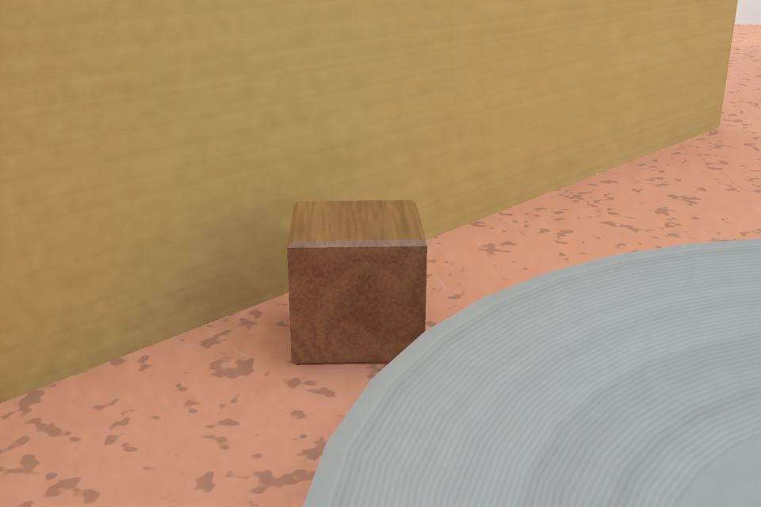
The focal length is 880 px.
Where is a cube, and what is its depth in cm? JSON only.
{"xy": [355, 280], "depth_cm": 18.9}
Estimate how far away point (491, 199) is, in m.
0.293
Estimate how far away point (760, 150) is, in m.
0.376
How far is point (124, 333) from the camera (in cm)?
20.0
